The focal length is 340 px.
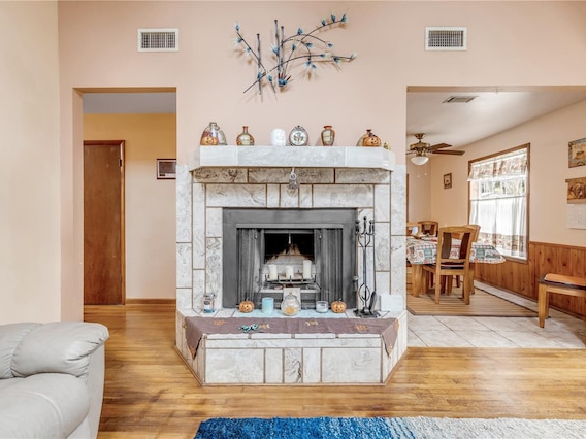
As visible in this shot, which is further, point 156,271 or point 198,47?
point 156,271

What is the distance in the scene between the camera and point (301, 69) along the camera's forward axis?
8.74 ft

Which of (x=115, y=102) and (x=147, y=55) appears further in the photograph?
(x=115, y=102)

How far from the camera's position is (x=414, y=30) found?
269cm

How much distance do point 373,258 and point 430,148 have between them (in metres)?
3.12

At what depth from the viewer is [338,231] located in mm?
2724

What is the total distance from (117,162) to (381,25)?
126 inches

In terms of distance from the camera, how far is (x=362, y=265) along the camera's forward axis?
2692 millimetres

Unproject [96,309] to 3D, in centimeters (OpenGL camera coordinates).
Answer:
(-227, -104, -380)

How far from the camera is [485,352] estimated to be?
8.96 feet

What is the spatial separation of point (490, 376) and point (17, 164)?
11.5 feet

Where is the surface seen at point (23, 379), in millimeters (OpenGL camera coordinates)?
(-1029, -612, -1249)

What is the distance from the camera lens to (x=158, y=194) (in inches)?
157

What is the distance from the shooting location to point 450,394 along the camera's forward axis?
2100mm

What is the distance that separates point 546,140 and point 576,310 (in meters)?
2.19

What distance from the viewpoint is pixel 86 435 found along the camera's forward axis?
52.1 inches

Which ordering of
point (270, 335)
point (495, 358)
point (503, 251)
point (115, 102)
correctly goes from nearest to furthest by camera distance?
point (270, 335), point (495, 358), point (115, 102), point (503, 251)

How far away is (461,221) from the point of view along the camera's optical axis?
6.55 metres

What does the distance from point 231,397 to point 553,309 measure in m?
4.09

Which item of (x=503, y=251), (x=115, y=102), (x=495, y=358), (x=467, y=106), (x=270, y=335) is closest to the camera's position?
(x=270, y=335)

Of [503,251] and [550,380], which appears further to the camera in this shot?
[503,251]

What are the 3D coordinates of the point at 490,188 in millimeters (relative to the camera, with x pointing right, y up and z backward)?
(3301, 526, -5701)

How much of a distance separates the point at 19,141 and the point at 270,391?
7.73 ft
